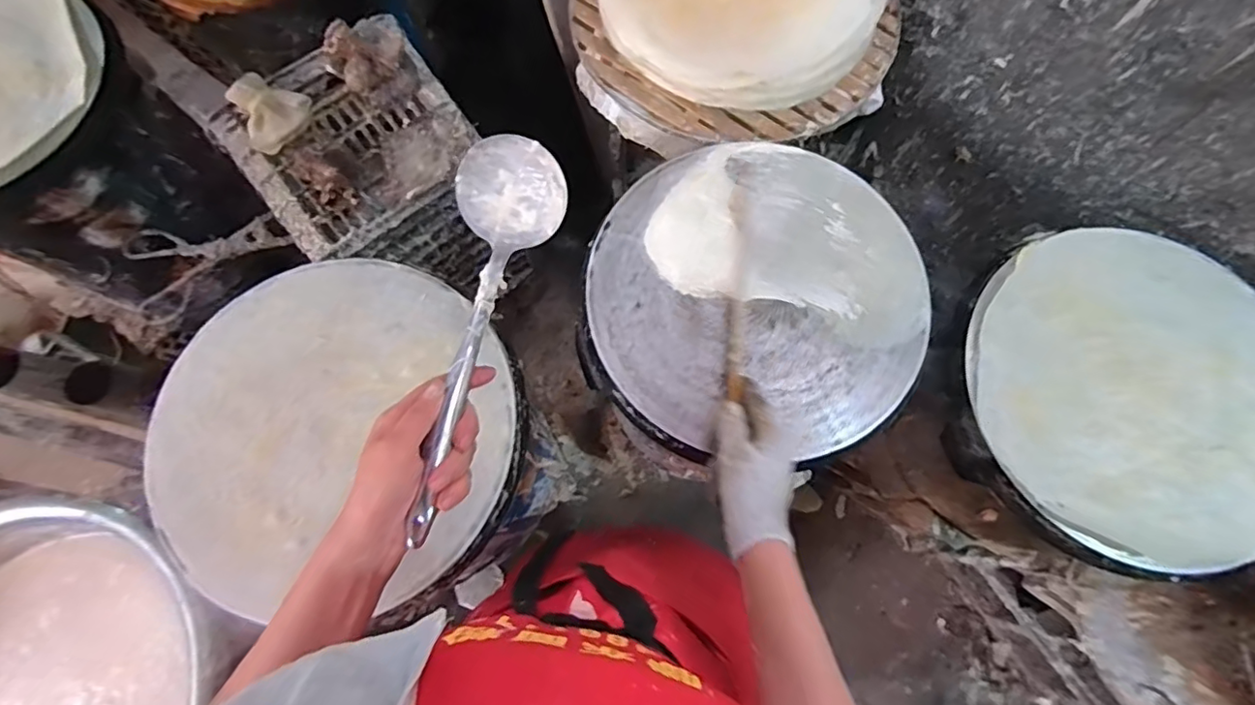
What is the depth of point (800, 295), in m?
0.640
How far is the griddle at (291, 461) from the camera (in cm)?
61.3
